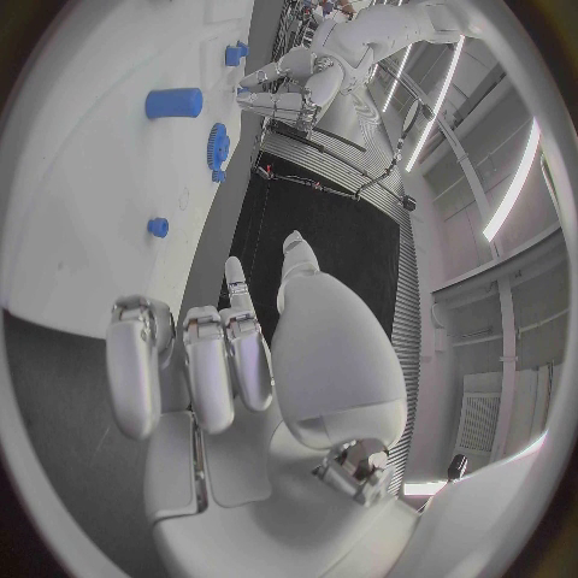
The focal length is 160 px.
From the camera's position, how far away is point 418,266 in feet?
4.90

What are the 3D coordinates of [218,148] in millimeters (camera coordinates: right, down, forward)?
(-98, -170, 200)

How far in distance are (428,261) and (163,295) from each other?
94.49 inches

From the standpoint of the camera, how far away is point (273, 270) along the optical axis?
1087 millimetres

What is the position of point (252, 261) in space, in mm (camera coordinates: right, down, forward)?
(-210, -144, 1073)

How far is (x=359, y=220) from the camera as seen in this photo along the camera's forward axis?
117.8cm

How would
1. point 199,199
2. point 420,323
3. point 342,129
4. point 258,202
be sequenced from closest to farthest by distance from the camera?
point 199,199 → point 342,129 → point 258,202 → point 420,323

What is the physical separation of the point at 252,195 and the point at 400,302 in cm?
147.8

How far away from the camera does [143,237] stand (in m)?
0.10

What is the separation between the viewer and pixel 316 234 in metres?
1.10

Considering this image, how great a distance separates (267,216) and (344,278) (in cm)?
64.6

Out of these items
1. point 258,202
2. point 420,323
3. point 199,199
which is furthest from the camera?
point 420,323

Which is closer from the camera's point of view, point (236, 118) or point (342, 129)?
point (236, 118)

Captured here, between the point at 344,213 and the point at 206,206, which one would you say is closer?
the point at 206,206

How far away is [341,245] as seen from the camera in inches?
44.48

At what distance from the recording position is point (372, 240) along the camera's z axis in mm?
1199

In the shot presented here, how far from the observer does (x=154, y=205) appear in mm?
108

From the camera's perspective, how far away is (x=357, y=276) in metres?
1.15

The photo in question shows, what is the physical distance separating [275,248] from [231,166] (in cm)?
72.7

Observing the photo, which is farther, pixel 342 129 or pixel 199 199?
pixel 342 129

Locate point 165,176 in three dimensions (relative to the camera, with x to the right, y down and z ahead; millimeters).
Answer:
(-108, -83, 113)

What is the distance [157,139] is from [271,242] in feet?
3.32

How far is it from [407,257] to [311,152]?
4.170 ft
